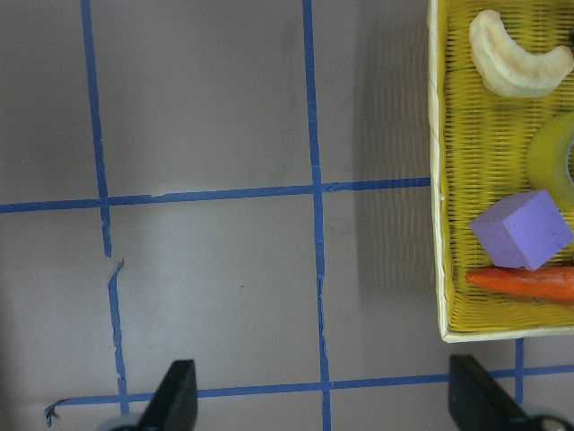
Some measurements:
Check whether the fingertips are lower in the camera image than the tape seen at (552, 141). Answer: Yes
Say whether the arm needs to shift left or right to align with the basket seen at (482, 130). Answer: Right
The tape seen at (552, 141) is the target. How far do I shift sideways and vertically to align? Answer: 25.8 cm right, then 10.7 cm up
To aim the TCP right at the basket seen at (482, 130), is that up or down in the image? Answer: Up
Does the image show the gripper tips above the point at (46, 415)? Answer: Yes
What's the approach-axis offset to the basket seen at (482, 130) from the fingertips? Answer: 32.2 cm
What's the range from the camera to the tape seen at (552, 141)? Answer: 42.9 cm
